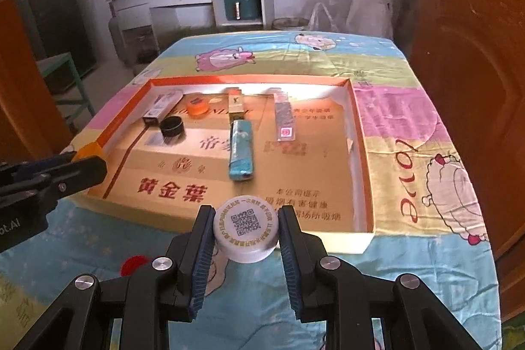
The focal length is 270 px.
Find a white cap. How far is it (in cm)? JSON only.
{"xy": [245, 223], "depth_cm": 11.3}
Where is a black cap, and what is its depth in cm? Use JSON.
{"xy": [171, 127], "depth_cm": 31.4}
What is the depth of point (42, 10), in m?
1.622
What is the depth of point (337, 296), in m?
0.062
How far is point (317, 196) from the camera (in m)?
0.231
